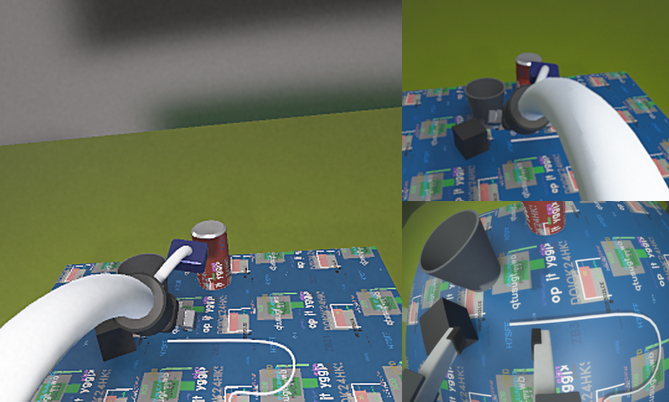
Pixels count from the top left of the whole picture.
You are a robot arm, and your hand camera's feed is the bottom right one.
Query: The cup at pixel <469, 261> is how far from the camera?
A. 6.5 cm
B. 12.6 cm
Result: B
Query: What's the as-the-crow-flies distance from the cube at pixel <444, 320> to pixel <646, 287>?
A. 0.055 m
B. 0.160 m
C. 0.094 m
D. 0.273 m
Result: D
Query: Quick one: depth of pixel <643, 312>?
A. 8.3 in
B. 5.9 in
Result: B
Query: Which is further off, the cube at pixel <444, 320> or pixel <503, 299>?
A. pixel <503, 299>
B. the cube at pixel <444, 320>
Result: A
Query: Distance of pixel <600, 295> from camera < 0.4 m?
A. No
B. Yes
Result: B
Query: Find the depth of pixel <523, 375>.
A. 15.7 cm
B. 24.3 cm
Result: A
